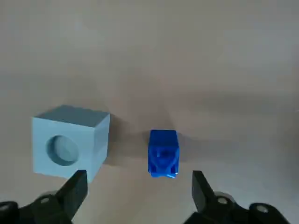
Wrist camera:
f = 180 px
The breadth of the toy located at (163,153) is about 5 centimeters.
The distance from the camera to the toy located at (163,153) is 26 centimeters.
